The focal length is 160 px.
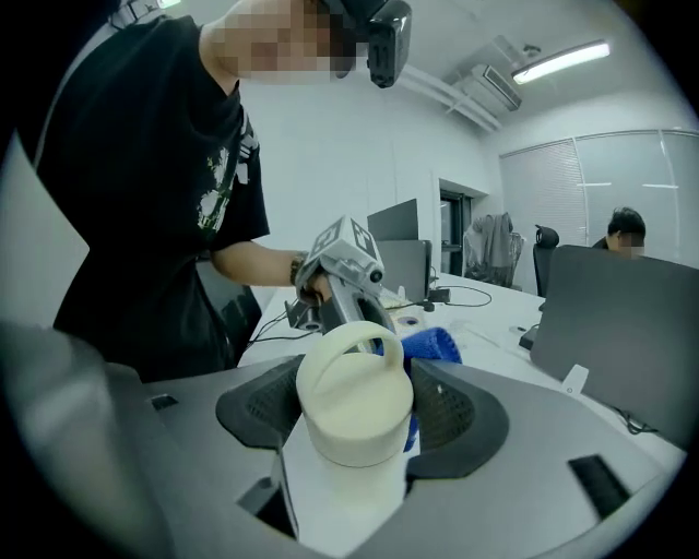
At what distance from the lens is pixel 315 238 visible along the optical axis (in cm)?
138.1

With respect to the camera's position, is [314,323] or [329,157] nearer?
[314,323]

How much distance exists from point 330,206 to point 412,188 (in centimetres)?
89.8

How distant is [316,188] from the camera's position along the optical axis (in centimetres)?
130.2

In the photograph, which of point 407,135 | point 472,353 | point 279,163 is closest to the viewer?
point 472,353

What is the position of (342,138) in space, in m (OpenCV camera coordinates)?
(-0.145, -1.317, 1.270)

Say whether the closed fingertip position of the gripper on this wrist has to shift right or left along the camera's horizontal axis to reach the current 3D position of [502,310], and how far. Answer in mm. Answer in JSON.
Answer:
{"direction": "right", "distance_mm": 560}

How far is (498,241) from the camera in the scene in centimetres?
104.0

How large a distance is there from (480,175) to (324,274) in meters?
2.864

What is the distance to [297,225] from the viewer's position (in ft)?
4.318

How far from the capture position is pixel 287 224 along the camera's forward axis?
4.231 ft

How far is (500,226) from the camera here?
1.020m

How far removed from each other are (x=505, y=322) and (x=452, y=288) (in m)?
0.387

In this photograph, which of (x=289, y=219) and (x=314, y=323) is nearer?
(x=314, y=323)

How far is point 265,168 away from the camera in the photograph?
1.137m

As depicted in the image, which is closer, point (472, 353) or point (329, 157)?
point (472, 353)

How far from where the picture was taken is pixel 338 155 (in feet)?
4.249

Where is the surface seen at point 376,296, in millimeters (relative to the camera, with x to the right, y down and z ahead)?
(25, 25, 222)

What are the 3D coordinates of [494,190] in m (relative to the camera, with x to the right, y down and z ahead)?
(2.004, -1.286, 1.830)

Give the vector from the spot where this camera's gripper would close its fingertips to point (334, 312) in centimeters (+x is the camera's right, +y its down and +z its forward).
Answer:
(-1.3, -2.2, 3.4)

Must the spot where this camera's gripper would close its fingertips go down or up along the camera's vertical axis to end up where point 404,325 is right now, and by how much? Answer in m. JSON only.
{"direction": "down", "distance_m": 0.094}

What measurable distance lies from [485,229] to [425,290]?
108.0 centimetres

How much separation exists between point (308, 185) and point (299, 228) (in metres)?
0.391

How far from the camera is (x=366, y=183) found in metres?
1.423

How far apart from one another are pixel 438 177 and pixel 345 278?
6.811 ft

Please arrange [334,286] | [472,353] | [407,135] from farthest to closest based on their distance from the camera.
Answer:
[407,135] > [472,353] > [334,286]

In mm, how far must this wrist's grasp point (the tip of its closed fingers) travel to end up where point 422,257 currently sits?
521
